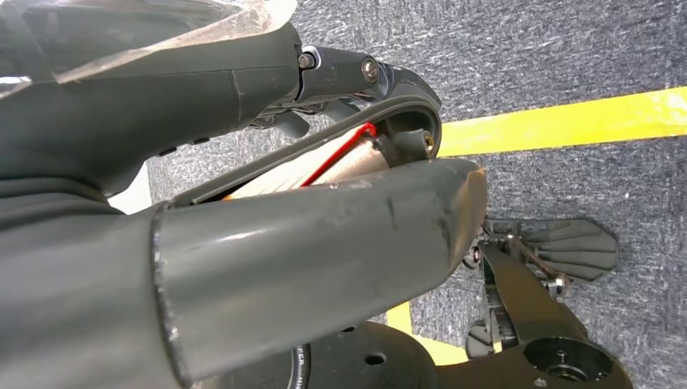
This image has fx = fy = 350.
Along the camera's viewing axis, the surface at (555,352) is 233 mm out.
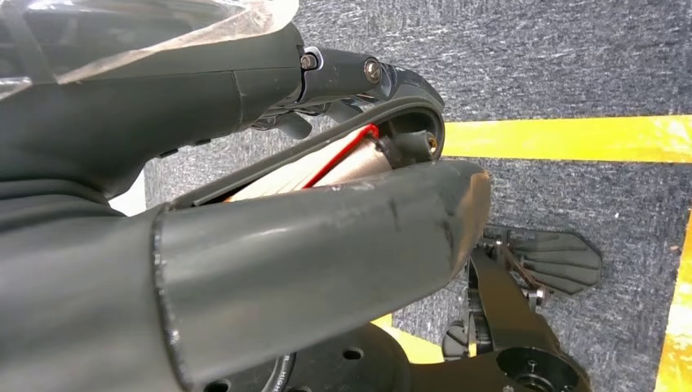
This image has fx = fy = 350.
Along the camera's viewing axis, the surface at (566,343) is 636 mm out.
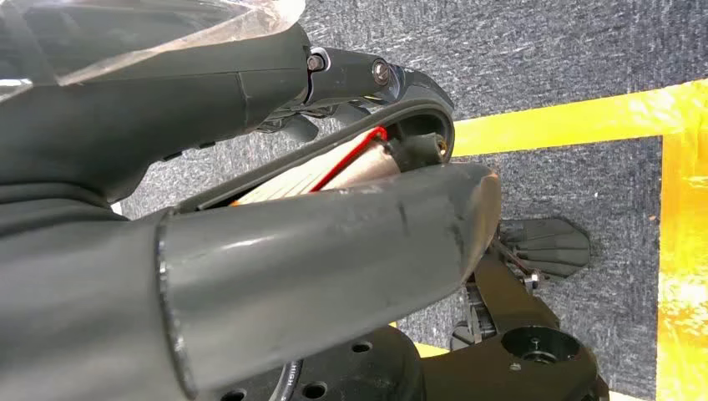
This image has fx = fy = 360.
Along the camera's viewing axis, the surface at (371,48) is 839 mm out.
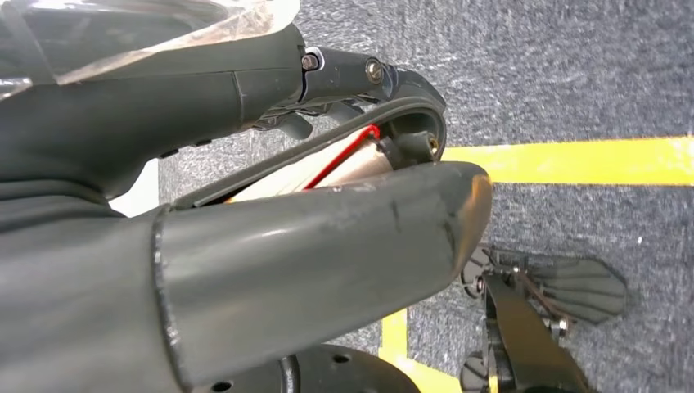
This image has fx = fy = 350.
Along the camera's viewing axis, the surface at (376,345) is 920 mm out.
